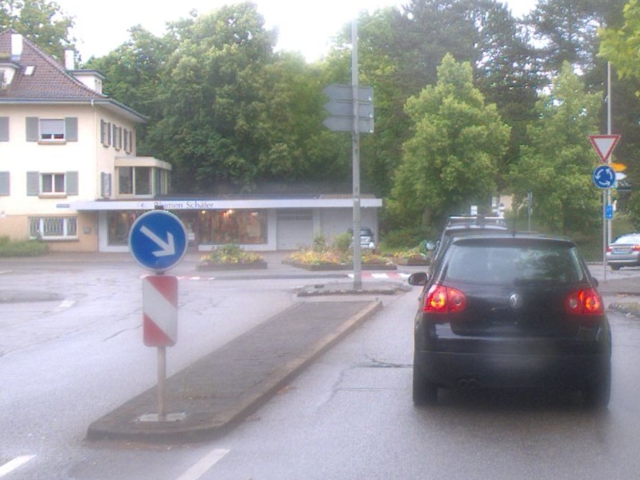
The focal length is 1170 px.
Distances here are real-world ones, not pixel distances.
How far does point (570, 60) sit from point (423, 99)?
13392 millimetres

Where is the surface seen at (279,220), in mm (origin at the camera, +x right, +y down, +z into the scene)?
(-2474, -1204, 74945)

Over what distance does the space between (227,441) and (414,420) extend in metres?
1.67

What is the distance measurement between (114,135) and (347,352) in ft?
221

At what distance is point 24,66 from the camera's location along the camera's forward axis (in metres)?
78.4

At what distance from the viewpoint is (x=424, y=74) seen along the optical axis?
71922 millimetres

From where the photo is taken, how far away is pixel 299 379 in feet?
39.0

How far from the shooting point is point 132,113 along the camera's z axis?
81.9 meters

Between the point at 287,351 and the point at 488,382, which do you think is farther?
the point at 287,351

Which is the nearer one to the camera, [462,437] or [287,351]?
[462,437]

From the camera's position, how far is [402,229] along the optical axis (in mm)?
75180

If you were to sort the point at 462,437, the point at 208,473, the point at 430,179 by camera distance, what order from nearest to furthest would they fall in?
the point at 208,473
the point at 462,437
the point at 430,179

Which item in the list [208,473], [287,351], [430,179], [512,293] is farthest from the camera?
[430,179]

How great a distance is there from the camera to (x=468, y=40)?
74.8m

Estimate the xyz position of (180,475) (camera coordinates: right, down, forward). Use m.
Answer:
(-0.85, 1.39, 7.45)

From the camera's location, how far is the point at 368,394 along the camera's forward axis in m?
10.9

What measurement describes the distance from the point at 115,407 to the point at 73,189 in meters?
66.1

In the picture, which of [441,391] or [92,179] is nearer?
[441,391]

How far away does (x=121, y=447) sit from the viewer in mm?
8368

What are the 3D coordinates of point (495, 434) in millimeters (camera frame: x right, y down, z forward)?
(1308, 1388, 8659)

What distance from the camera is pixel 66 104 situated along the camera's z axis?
73963 millimetres

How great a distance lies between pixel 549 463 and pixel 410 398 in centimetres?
308

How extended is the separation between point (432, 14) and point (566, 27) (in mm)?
8977
